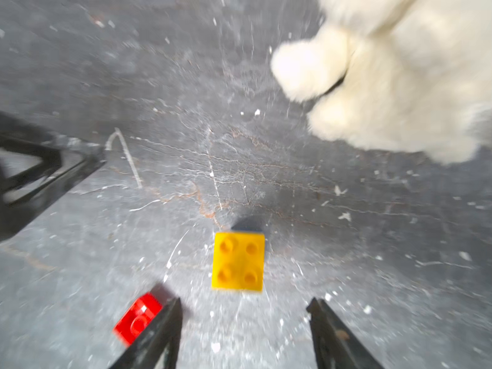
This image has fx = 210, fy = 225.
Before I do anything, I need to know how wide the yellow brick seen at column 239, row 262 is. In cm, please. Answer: 3.2 centimetres
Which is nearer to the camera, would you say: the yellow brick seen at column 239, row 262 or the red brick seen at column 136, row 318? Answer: The yellow brick
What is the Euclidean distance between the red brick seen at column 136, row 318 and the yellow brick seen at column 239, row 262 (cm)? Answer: 12.2 centimetres
